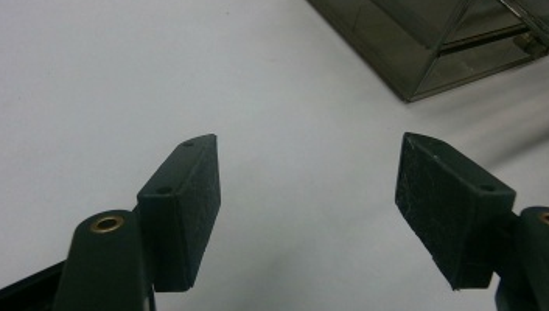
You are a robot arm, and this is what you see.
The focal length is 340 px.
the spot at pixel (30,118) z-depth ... 0.162 m.
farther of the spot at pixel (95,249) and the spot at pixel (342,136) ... The spot at pixel (342,136).
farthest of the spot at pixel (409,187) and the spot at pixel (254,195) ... The spot at pixel (254,195).
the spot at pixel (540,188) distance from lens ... 0.172 m.
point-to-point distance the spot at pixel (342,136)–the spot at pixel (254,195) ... 0.060 m.
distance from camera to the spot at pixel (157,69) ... 0.194 m.
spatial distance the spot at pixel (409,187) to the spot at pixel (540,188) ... 0.123 m.
